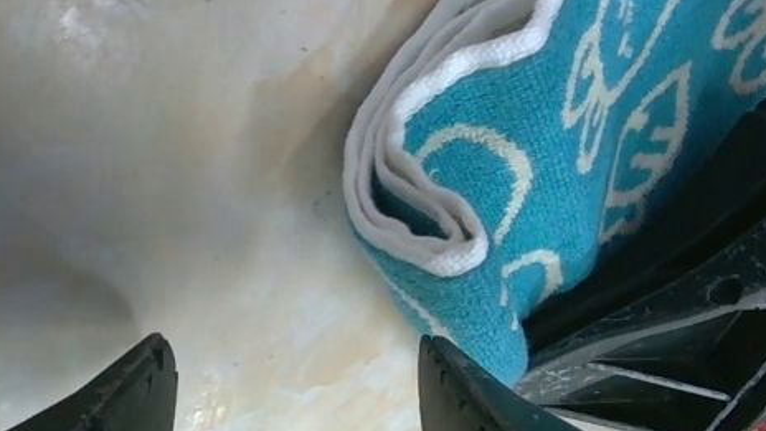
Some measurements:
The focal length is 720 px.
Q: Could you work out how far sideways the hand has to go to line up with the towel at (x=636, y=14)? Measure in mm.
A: Right by 91mm.
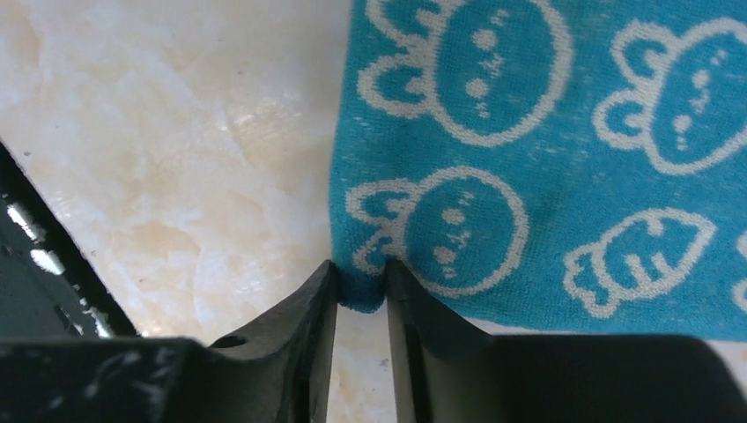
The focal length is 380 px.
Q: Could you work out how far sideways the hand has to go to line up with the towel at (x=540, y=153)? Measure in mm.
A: Right by 60mm.
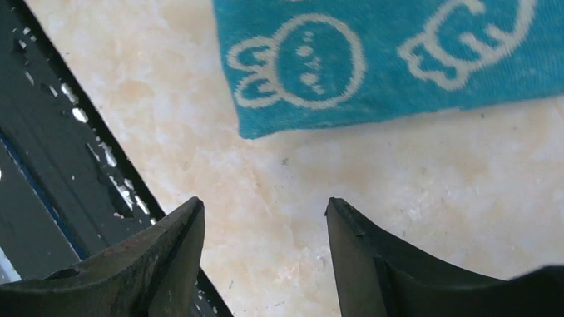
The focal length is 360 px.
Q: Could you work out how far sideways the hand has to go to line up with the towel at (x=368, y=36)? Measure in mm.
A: Right by 48mm.
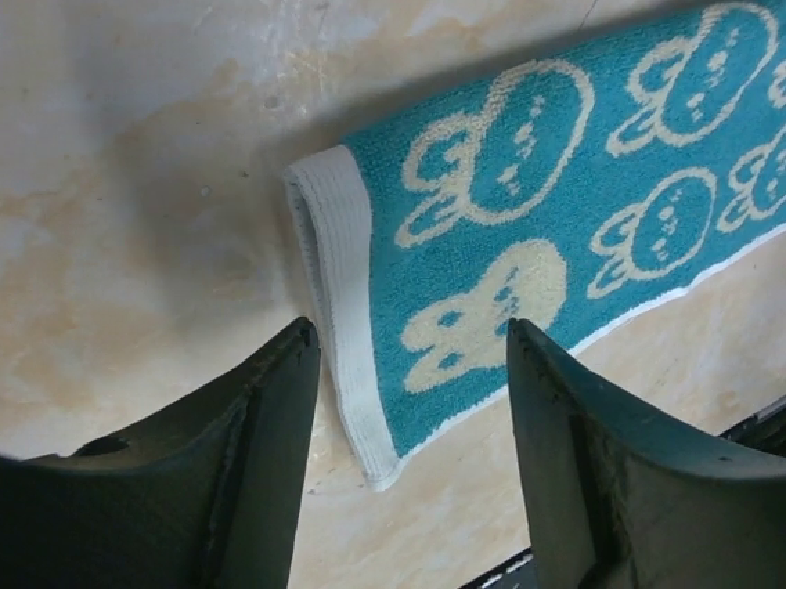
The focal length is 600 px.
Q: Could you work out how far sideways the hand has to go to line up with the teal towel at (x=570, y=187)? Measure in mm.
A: Right by 50mm.
